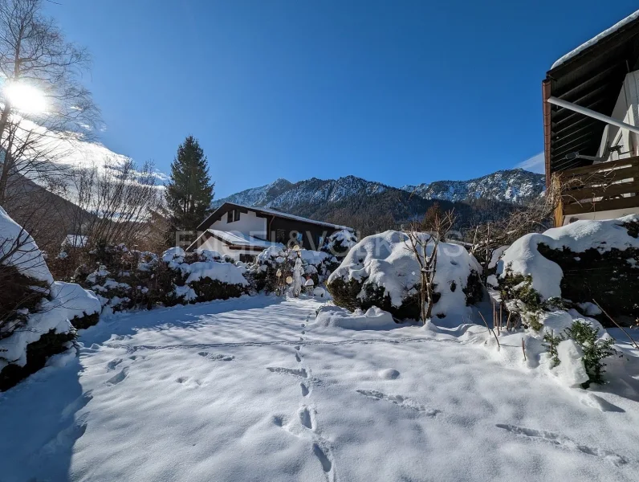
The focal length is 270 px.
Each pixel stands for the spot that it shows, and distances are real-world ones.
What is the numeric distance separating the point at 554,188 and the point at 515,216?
97cm

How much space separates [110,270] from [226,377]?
7.35 meters

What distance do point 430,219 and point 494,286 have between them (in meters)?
5.51

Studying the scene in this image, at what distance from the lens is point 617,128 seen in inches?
310

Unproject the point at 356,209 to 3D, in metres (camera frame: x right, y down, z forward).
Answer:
(7.83, -6.65, 56.31)

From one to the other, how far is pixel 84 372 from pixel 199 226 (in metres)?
22.8

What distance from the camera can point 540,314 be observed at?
3.26m

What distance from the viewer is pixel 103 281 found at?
7340mm

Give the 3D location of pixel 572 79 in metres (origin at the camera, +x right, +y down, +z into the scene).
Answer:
(6.41, -4.07, 6.79)

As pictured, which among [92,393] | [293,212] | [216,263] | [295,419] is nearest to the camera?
[295,419]

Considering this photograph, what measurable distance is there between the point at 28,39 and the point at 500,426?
14208 mm

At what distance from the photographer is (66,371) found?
3.09 metres

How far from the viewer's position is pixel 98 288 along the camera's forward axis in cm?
709

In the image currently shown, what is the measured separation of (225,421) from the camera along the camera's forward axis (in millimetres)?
1914

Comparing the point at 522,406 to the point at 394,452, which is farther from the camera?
the point at 522,406

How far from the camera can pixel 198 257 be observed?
10461 mm

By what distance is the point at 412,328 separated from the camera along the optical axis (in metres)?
4.25

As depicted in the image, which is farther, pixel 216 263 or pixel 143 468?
pixel 216 263

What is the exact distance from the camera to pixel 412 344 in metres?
3.46

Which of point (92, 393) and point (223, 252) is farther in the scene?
point (223, 252)

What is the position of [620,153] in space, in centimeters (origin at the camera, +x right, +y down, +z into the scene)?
(826, -239, 738)

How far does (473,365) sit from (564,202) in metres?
5.96

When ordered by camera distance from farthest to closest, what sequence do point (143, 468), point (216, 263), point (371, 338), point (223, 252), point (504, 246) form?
point (223, 252)
point (216, 263)
point (504, 246)
point (371, 338)
point (143, 468)
